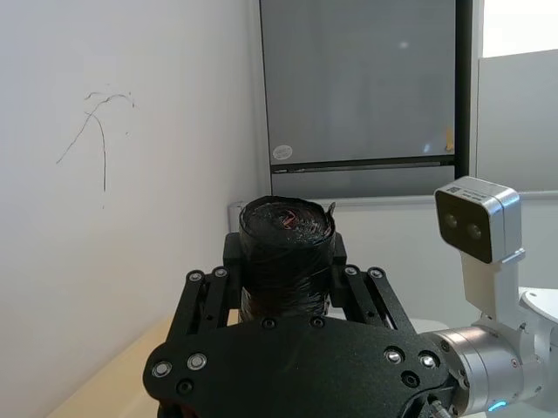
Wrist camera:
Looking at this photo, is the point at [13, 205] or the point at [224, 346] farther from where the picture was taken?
The point at [13, 205] sits farther back.

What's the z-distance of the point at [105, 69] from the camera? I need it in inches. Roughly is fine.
The camera is 20in from the point at [105, 69].

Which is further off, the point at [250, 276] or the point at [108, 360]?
The point at [108, 360], it's more distant.

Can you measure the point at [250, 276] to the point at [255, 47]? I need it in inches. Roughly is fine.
Looks like 43in.

